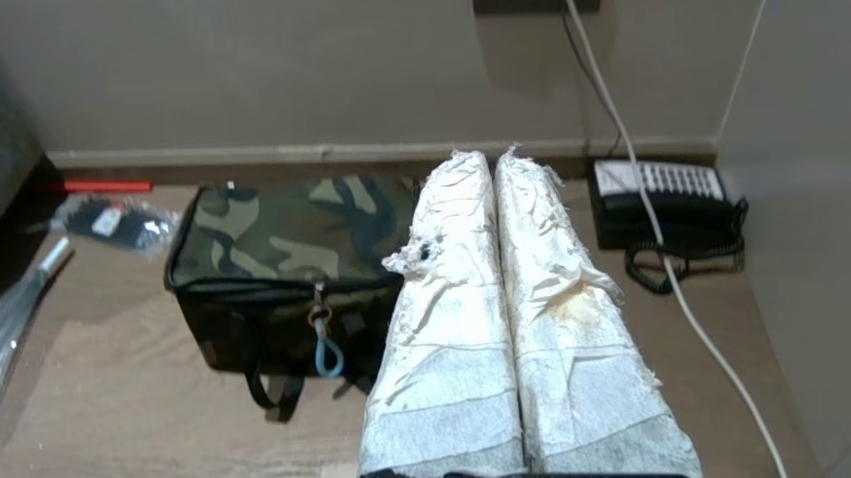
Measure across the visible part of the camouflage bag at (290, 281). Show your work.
Real span ≈ 29.9 cm
Endpoints: (290, 185), (290, 407)
Apparent span = 407 − 185 = 222 px
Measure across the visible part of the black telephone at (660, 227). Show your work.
Real span ≈ 21.6 cm
Endpoints: (595, 224), (740, 232)
Apparent span = √((740 − 595)² + (232 − 224)²) = 145 px
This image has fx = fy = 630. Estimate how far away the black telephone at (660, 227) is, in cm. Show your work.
Depth = focal length × real span / apparent span = 630 × 21.6 / 145 = 93.8 cm
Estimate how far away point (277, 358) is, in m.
0.831
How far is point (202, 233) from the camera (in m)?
0.820
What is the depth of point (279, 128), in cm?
104.7
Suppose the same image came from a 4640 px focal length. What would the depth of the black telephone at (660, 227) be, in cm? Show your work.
Depth = focal length × real span / apparent span = 4640 × 21.6 / 145 = 691.2 cm
